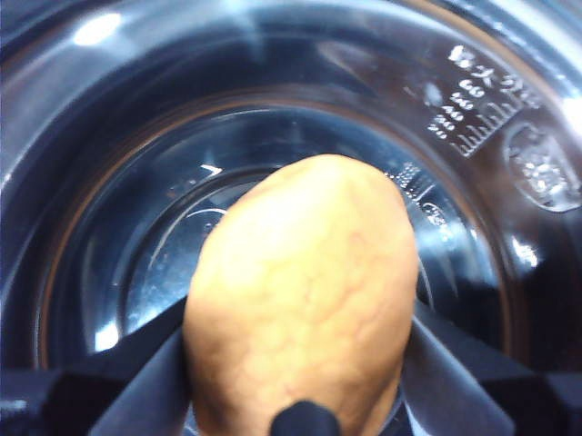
excess range of the shiny inner bowl at (137, 228) relative to the orange-brown potato at (305, 291): 75 millimetres
direct distance the shiny inner bowl at (137, 228)–the orange-brown potato at (305, 291): 105 millimetres
the spot at pixel (341, 357) distance from viewpoint: 104 millimetres
camera depth of the spot at pixel (111, 379): 84 millimetres
distance camera to the spot at pixel (314, 387): 102 millimetres
the spot at pixel (51, 233) depth value: 156 millimetres
